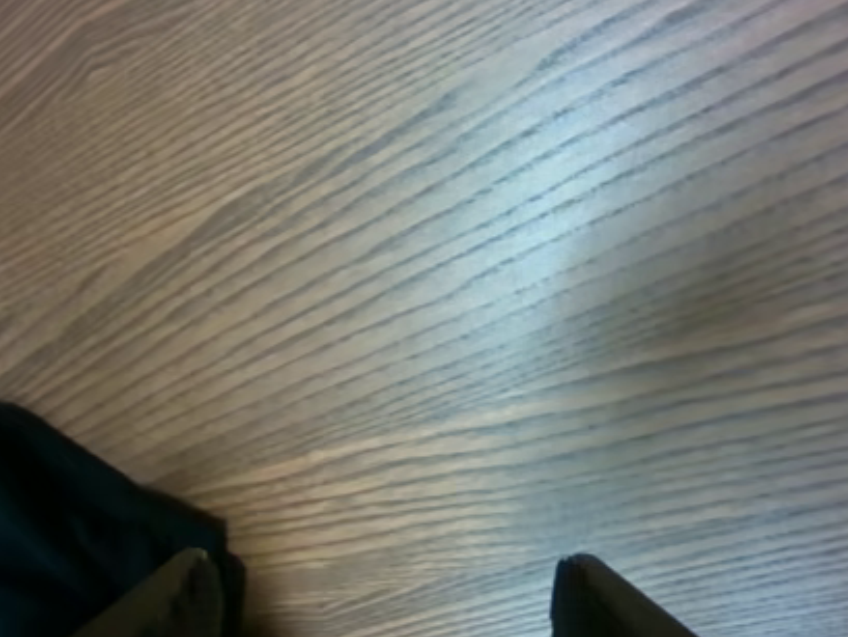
Operator: How far left/right must the TCP travel to sit in line with the dark fabric at (32, 538)?
Robot: Maybe 17.9 centimetres to the left.
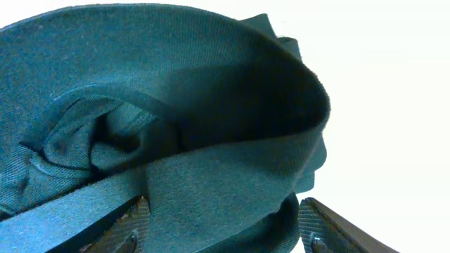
Operator: How far left/right must the TCP travel to sit in line with the dark fabric at (163, 91)?
Robot: Maybe 4.0 centimetres to the left.
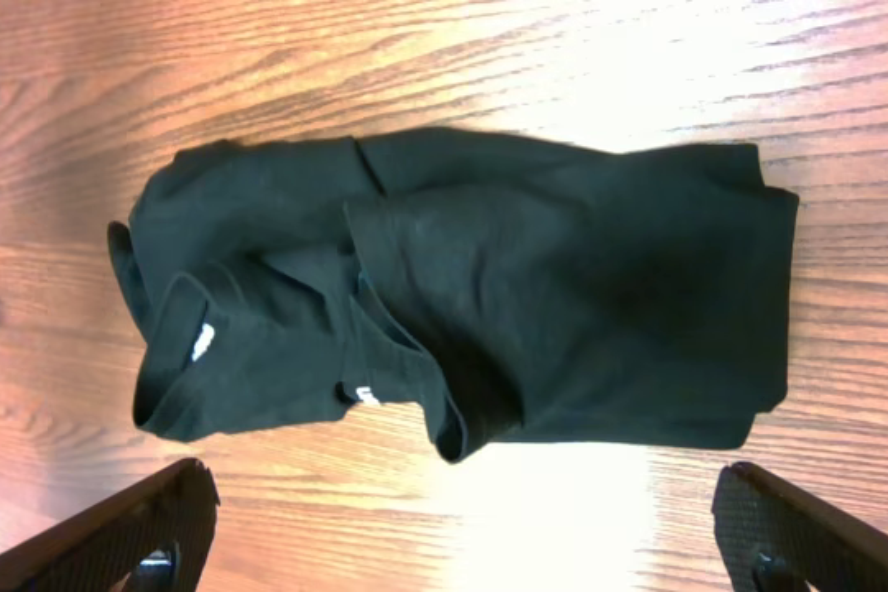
Operator: How far left/right must the TCP travel to sit in line with the black cloth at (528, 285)?
Robot: Maybe 3.0 centimetres to the right.
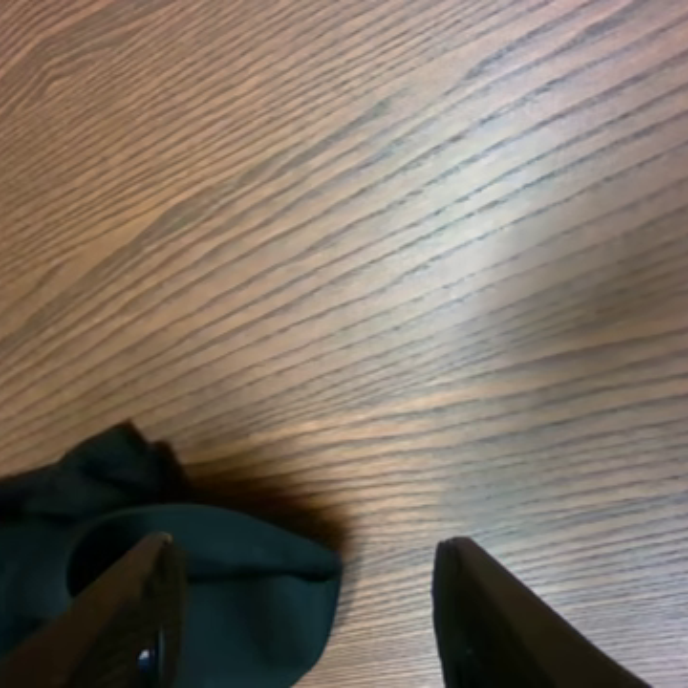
Operator: How far left/right must the TCP travel to sit in line with the dark fabric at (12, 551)?
Robot: Maybe 17.0 centimetres to the left.
